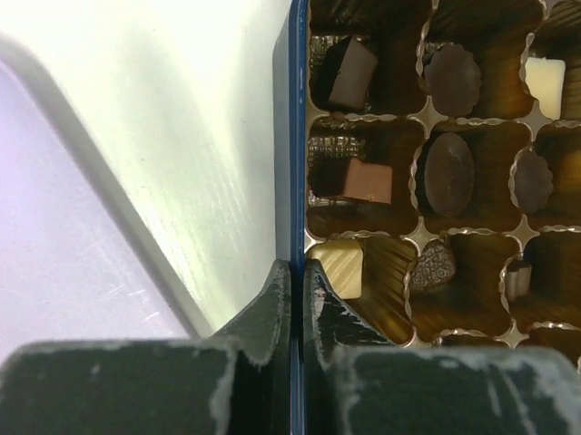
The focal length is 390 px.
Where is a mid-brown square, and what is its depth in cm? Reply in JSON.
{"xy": [367, 181], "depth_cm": 13.9}
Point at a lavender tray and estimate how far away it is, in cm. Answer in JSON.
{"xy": [4, 227], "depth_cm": 16.0}
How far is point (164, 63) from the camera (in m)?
0.163
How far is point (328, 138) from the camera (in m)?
0.157
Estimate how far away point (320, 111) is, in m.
0.137
